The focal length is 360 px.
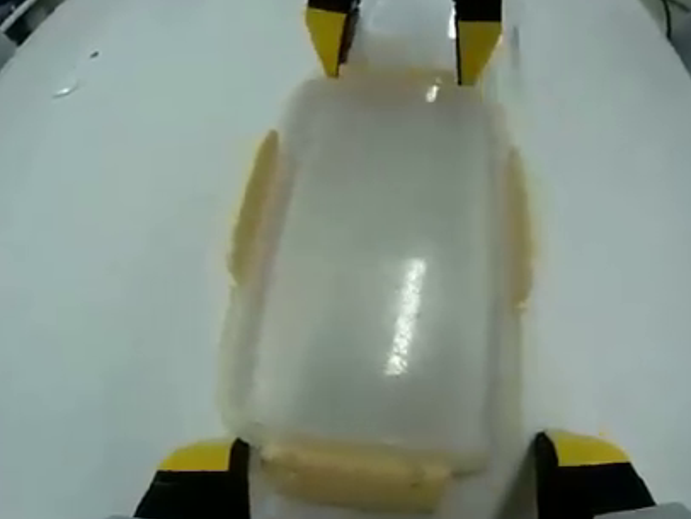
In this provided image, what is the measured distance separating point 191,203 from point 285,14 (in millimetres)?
176

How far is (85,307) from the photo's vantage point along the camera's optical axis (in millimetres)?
159

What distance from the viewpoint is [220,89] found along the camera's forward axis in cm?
20.3

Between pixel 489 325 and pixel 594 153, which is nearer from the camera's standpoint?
pixel 489 325

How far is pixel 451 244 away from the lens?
144 millimetres

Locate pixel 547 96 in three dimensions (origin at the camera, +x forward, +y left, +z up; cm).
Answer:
(17.2, -11.5, 9.8)

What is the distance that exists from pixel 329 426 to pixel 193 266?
0.093 m

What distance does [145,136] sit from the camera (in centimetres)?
19.9

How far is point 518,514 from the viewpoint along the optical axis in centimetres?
10.0

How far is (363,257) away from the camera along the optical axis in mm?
147

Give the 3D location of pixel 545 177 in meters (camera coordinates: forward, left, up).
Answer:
(0.152, -0.095, 0.041)

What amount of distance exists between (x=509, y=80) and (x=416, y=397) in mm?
181

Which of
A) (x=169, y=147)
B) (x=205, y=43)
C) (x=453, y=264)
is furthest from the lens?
(x=205, y=43)

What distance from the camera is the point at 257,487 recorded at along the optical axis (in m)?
0.118

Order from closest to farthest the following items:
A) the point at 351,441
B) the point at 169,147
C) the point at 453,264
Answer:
the point at 351,441
the point at 453,264
the point at 169,147

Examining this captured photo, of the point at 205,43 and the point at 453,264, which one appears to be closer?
the point at 453,264

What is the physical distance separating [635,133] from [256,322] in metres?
0.235

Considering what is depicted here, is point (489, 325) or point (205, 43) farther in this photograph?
point (205, 43)

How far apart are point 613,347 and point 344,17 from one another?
19.6cm

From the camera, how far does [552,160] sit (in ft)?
0.509

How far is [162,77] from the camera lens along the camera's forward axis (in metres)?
0.224

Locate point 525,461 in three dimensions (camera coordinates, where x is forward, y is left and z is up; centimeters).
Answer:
(10.8, -6.6, -7.7)

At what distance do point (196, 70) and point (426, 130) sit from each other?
6.76 inches
